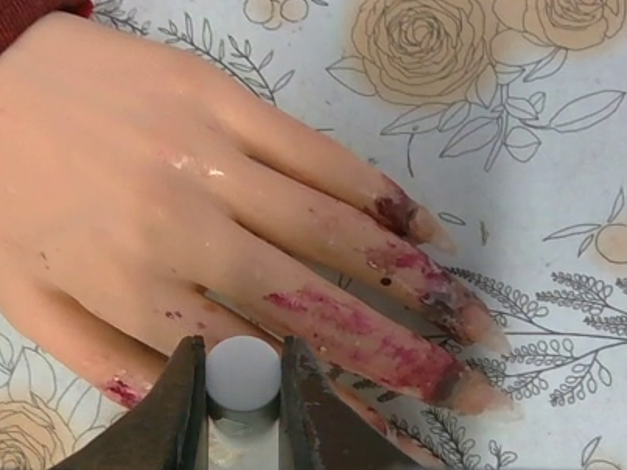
Compute the norm of the vector from the point at <484, 383> to the point at <556, 324>. Use inches. Reply in plain English.
I get 1.0 inches.
Compute the norm of the vector from the point at <0, 89> to the point at <220, 136>. Use inches. Reply in plain English.
I get 2.1 inches.
Compute the norm of the vector from the point at <445, 377> to the point at <254, 168>. Use inches. Reply in plain English.
I get 2.7 inches.
Guess how far the point at <137, 97> is from the lens. Use inches. Reply in plain English.
Roughly 6.3 inches.
